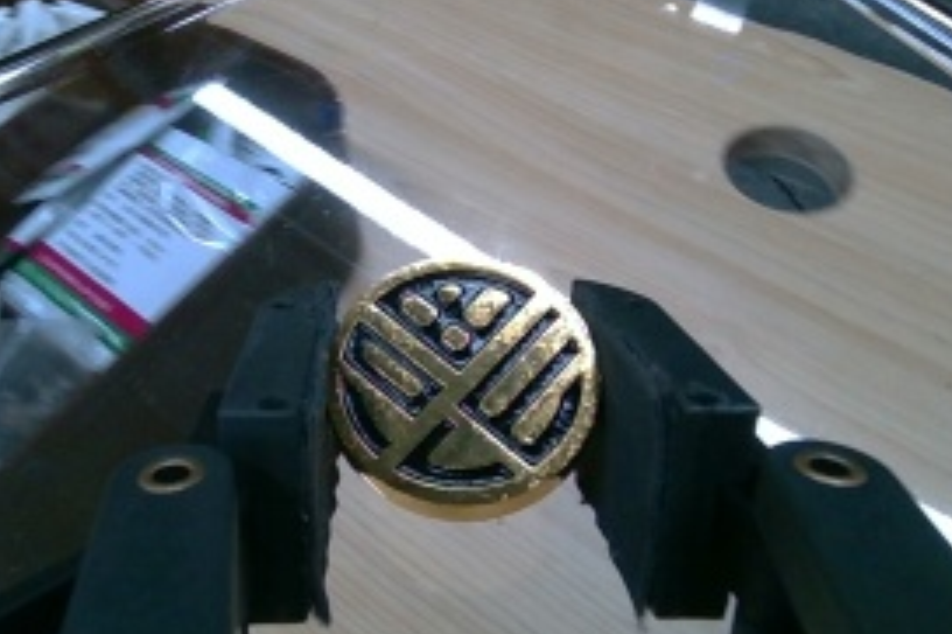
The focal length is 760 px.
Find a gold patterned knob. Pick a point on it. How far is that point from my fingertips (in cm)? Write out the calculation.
Where the fingertips would meet: at (447, 331), depth ≈ 11.2 cm
Gold patterned knob: at (463, 369), depth ≈ 8.9 cm
Forward = object depth - fingertip depth = 8.9 - 11.2 = -2.3 cm
Right of the fingertips ≈ 0.0 cm
Down from the fingertips ≈ 0.3 cm
Distance = √(forward² + right² + down²) = √((-2.3)² + 0.0² + 0.3²) = 2.3 cm
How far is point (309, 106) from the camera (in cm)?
27.1
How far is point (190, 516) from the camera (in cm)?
6.3
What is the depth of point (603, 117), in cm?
33.4
